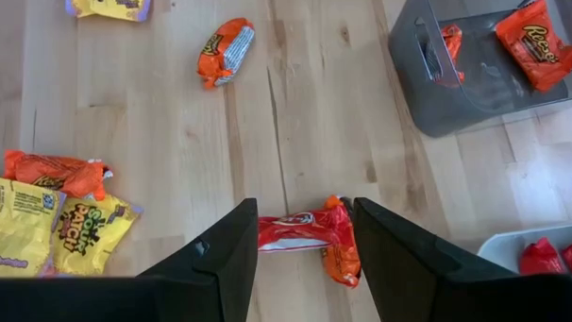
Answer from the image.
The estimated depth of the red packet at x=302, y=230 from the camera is ten inches.
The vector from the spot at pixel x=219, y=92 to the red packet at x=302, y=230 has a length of six inches.
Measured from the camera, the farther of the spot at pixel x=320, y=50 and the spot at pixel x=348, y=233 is the spot at pixel x=320, y=50.
